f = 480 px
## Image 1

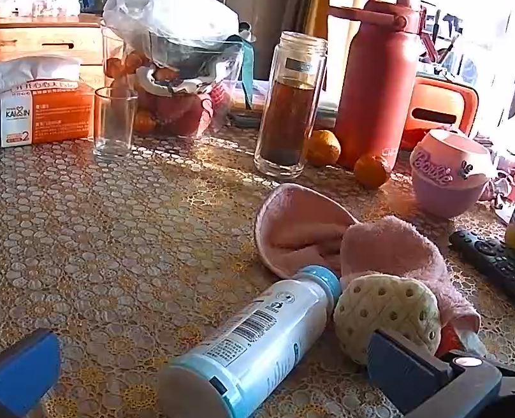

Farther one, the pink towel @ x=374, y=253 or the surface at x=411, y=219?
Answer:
surface at x=411, y=219
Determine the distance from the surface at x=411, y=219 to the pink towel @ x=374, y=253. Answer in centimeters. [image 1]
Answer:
22.1
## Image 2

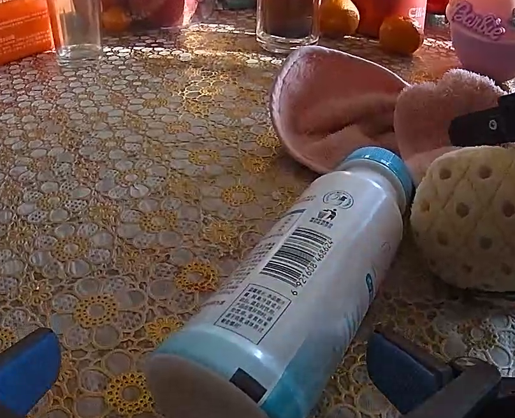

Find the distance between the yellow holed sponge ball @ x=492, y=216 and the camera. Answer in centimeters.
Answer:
17.3
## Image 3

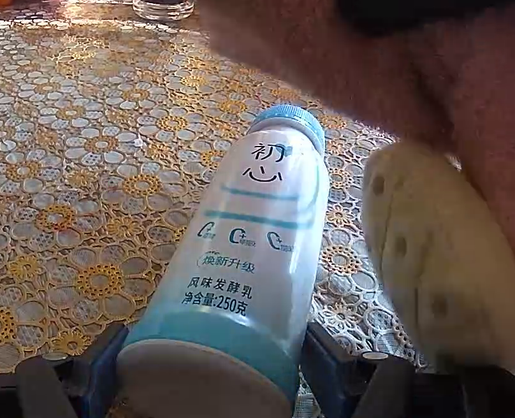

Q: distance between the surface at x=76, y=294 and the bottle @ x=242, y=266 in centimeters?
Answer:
8.7
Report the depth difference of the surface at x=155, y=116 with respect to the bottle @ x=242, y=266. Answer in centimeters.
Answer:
16.7
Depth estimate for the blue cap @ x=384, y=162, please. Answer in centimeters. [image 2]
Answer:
21.9
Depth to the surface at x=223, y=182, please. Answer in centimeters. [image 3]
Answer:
16.6
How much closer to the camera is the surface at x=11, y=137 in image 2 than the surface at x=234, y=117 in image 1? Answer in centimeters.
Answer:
43.2
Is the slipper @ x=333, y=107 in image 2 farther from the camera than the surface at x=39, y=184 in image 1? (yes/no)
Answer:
no
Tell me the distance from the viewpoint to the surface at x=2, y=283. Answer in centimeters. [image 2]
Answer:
20.6
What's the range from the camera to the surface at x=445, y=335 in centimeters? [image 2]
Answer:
19.6
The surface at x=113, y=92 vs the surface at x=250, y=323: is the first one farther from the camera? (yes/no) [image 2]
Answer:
yes
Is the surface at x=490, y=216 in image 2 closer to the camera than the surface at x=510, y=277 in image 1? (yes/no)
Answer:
yes
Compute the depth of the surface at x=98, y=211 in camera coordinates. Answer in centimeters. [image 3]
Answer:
21.9
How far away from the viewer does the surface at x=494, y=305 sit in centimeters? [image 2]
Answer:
21.0
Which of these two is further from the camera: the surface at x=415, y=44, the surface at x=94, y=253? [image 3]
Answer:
surface at x=94, y=253
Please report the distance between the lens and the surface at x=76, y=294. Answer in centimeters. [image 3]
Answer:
18.0
